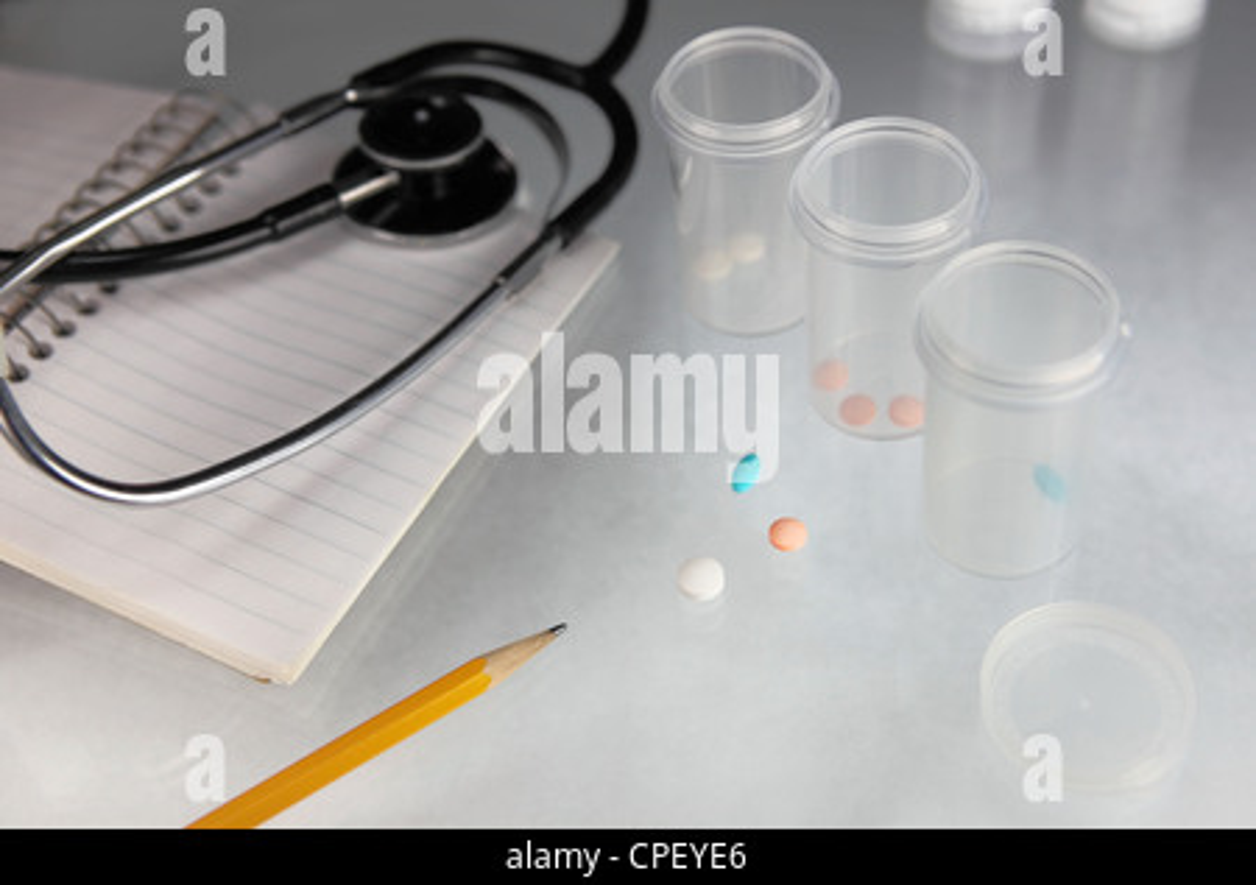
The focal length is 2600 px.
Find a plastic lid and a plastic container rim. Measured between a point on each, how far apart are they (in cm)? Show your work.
Plastic lid: at (1089, 693), depth ≈ 49.9 cm
Plastic container rim: at (1014, 375), depth ≈ 48.2 cm
Gap in the image plane ≈ 6.3 cm
Depth gap = 49.9 − 48.2 = 1.7 cm
Straight-line distance = √(gap in the image plane² + depth gap²) = √(6.3² + 1.7²) = 6.5 cm
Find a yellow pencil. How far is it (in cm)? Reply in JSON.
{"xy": [375, 735], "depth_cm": 48.8}
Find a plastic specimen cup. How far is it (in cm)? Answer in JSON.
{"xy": [1011, 400], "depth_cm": 48.5}
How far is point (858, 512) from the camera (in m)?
0.531
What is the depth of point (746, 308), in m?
0.571
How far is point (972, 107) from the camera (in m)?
0.619
